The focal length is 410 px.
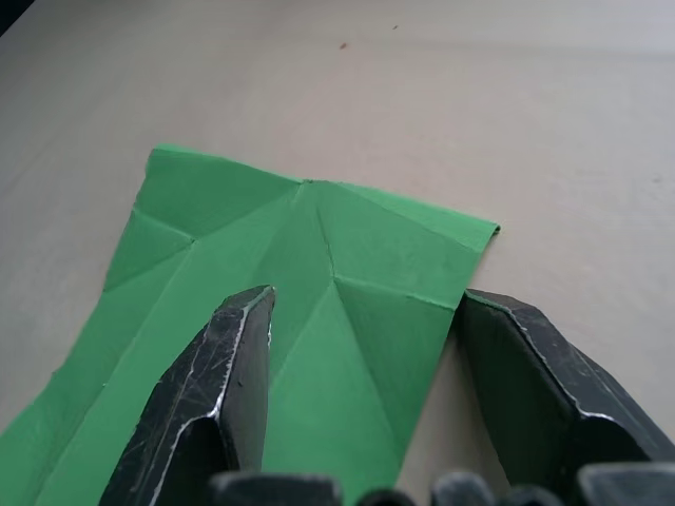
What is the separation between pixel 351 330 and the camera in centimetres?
10.3

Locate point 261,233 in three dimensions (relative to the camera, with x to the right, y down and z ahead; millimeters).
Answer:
(-25, -5, 133)

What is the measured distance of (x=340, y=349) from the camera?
0.335ft

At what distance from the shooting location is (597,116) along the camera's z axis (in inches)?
4.38

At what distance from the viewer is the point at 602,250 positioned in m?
0.095

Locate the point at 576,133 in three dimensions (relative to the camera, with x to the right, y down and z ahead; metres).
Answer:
(0.065, -0.032, 0.112)

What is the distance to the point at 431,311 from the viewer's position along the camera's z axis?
9.8 centimetres

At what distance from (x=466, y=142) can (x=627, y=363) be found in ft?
0.242

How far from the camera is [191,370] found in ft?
0.215

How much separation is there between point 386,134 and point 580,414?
109mm

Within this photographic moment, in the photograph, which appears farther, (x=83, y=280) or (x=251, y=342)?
(x=83, y=280)

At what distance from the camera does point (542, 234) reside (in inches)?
4.06

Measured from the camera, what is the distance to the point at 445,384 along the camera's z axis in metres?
0.093

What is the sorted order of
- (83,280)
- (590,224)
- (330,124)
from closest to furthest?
(590,224) < (330,124) < (83,280)

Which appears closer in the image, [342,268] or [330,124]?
[342,268]

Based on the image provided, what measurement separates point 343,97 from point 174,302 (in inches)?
3.94

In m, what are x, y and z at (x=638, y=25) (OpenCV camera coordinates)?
(0.088, -0.066, 0.119)

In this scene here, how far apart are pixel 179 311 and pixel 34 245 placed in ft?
0.503

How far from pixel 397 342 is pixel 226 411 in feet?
0.159

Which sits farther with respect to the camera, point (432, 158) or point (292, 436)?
point (432, 158)

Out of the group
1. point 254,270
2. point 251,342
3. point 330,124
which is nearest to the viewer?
point 251,342

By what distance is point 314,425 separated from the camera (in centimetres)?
9.5

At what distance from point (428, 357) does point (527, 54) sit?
0.104 metres
